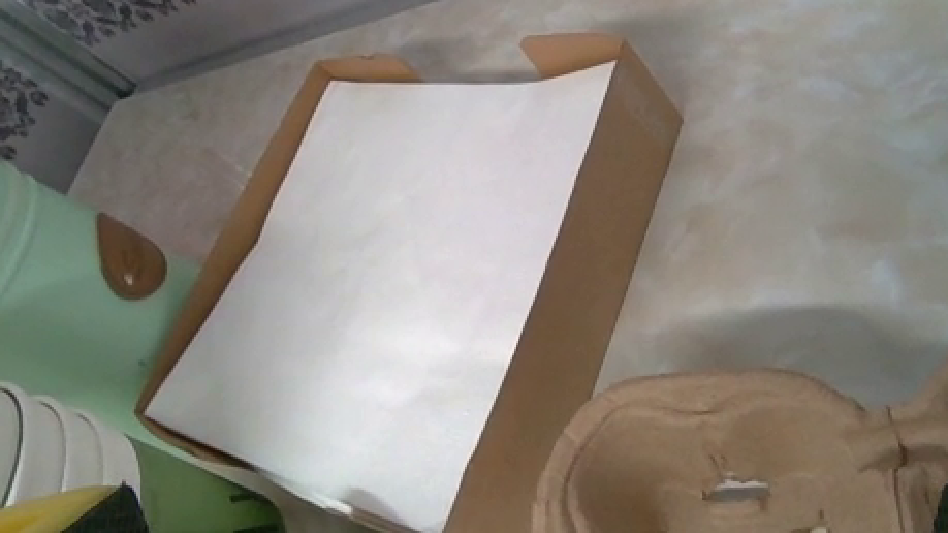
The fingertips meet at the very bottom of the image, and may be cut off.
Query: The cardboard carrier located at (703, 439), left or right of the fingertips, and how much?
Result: 2in to the right.
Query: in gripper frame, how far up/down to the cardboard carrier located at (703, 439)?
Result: 4in down.
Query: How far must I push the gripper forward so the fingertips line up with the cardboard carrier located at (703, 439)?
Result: 5in.
